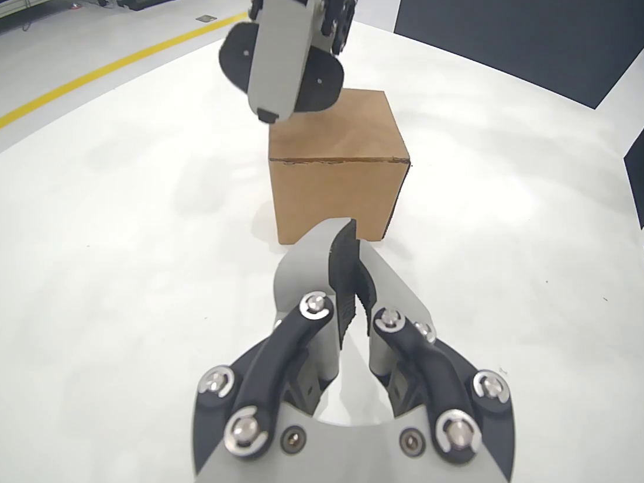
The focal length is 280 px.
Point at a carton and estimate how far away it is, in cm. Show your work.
Position in the image: (338, 167)
Edges: (269, 167), (410, 163)
Apparent size = √((410 - 269)² + (167 - 163)²) = 141 px
Actual size ≈ 8.2 cm
Distance = focal length · actual size / apparent size = 280 · 8.2 / 141 = 16.3 cm
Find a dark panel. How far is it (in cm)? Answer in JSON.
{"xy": [531, 9], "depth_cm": 76.3}
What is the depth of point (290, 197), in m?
0.173
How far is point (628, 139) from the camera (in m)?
1.954
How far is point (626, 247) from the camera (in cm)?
26.5
